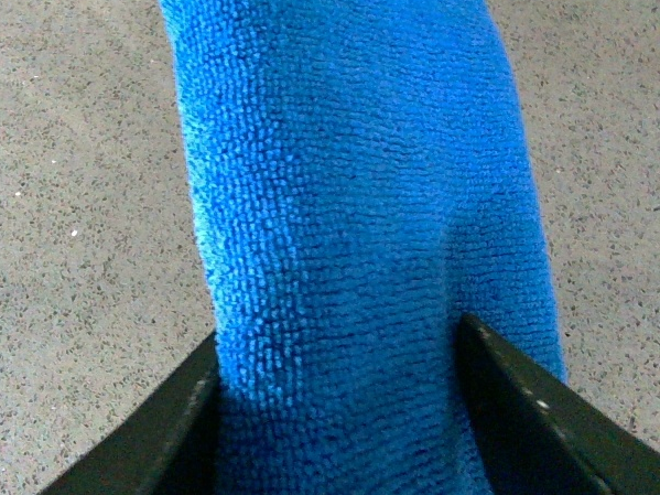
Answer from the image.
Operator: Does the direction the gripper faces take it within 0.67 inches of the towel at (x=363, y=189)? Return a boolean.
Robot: False
